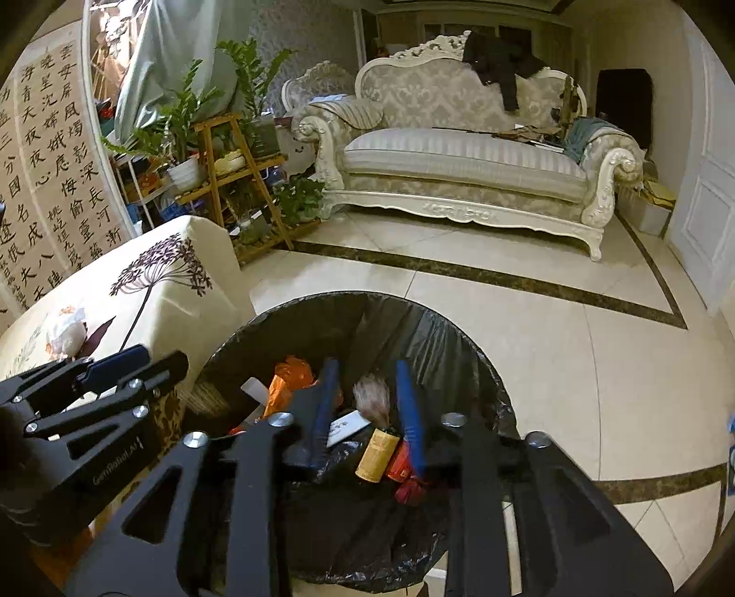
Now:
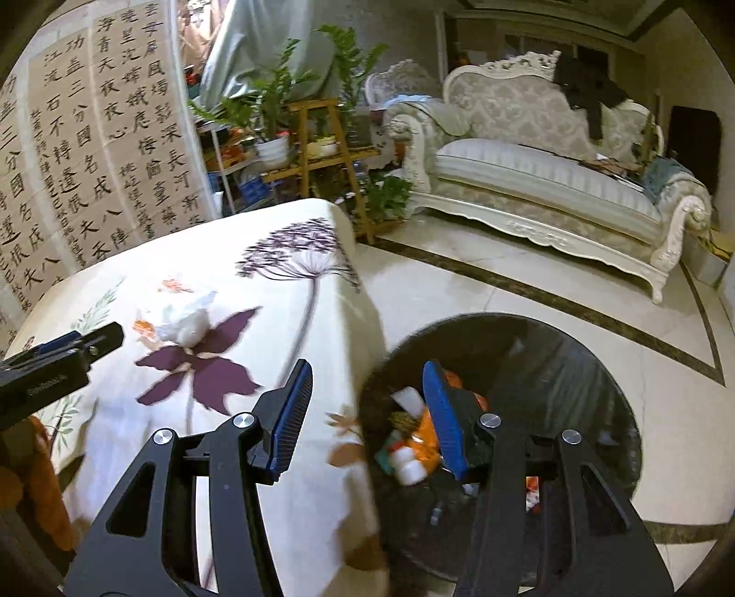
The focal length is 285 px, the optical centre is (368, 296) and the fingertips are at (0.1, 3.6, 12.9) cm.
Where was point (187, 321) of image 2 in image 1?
[65, 334]
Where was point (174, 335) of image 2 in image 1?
[61, 347]
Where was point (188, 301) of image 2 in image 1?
[66, 318]
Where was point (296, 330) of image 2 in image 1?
[127, 332]
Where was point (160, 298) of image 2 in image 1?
[58, 322]
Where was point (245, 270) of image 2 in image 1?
[114, 289]
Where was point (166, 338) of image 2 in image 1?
[58, 351]
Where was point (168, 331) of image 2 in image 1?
[57, 345]
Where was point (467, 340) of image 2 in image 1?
[307, 324]
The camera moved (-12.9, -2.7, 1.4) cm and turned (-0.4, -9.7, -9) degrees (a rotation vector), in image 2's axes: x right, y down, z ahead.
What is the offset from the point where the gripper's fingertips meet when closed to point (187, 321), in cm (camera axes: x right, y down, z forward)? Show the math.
Same point in image 1: (65, 334)
Lens distortion: too large to triangulate
Depth by eye ≈ 17.9 cm
Right of the camera ≈ -13.4 cm
Down from the camera ≈ 1.9 cm
From the fingertips = (right, down, depth) − fingertips = (-13.4, 1.9, 17.9) − (0.1, 3.6, 12.9) = (-13.5, -1.7, 5.0) cm
Would the fingertips close on that exact spot? no
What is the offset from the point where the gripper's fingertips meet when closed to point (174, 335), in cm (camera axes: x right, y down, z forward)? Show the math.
Same point in image 1: (61, 347)
Lens distortion: too large to triangulate
Depth by eye ≈ 18.1 cm
Right of the camera ≈ -15.0 cm
Down from the camera ≈ 3.0 cm
From the fingertips = (right, down, depth) − fingertips = (-15.0, 3.0, 18.1) − (0.1, 3.6, 12.9) = (-15.1, -0.6, 5.2) cm
Would the fingertips close on that exact spot? no
